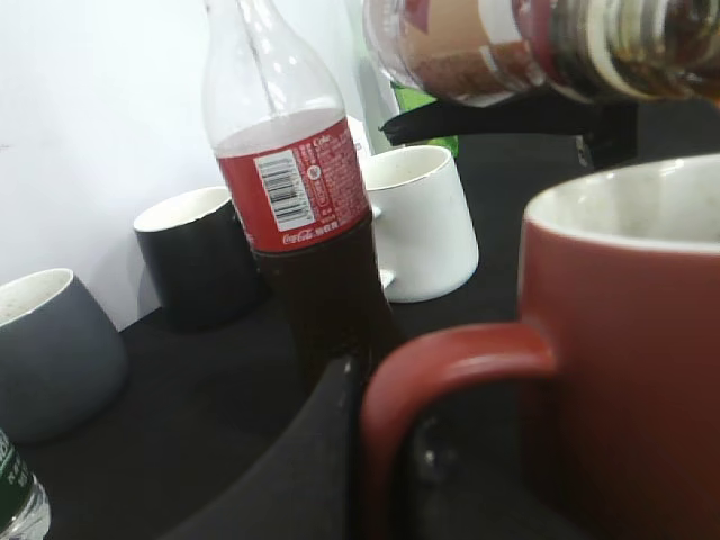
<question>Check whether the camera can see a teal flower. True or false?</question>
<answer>false</answer>
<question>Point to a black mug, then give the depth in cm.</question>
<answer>(196, 254), 41 centimeters</answer>
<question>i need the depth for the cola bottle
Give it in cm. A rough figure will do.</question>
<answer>roughly 23 centimeters</answer>
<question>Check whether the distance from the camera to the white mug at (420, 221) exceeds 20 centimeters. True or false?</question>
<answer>true</answer>
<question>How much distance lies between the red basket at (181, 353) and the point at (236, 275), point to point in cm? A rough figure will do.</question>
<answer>no red basket in this image</answer>
